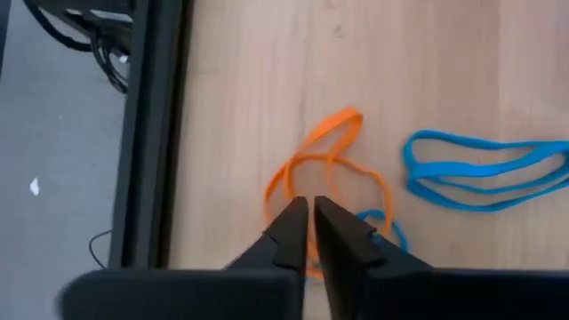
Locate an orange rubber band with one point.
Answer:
[324,156]

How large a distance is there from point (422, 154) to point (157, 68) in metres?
0.13

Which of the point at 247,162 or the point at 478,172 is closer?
the point at 478,172

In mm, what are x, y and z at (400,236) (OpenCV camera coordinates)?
(53, 35, 133)

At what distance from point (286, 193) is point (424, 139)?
71mm

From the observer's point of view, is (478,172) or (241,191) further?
(241,191)

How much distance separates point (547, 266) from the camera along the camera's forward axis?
12.9 centimetres

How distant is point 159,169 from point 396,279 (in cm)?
11.4

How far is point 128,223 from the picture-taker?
127 mm

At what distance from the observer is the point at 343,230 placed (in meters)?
0.08

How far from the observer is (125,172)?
0.420 ft

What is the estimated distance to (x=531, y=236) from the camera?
0.13 meters

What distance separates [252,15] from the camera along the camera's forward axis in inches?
5.79

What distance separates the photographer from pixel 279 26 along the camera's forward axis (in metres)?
0.15

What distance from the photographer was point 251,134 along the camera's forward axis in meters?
0.14

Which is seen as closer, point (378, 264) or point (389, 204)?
point (378, 264)

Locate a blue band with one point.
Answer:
(481, 169)

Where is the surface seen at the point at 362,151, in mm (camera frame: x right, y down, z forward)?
(36, -5, 139)

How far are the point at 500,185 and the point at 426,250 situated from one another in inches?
1.80
